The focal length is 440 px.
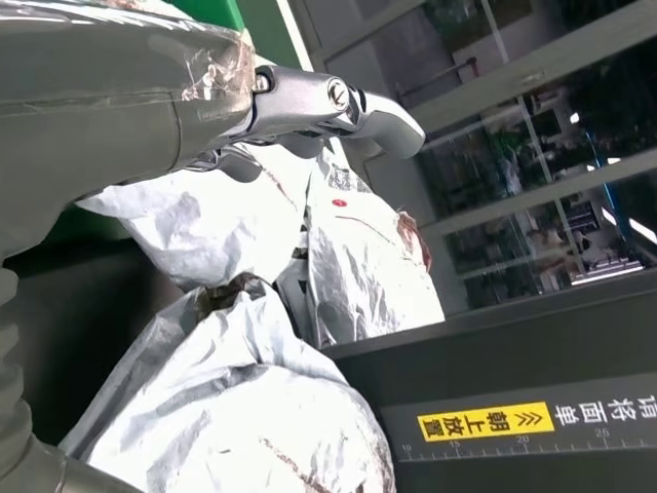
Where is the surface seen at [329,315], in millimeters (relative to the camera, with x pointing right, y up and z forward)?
(0, -73, 468)

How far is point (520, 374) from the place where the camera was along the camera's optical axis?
312mm

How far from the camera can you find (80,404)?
248 mm

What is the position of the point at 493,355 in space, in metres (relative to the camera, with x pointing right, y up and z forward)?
(0.116, -0.077, 0.318)

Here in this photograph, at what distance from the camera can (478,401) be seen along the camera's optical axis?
12.91 inches

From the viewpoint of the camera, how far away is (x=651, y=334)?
0.904 ft

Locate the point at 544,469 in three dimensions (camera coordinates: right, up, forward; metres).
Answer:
(0.152, -0.157, 0.317)

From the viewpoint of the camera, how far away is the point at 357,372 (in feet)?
1.203

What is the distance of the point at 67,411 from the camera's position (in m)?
0.240

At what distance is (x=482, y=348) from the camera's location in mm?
320

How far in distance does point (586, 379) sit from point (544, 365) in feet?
0.084

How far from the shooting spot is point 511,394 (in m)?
0.317

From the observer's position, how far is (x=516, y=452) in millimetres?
323
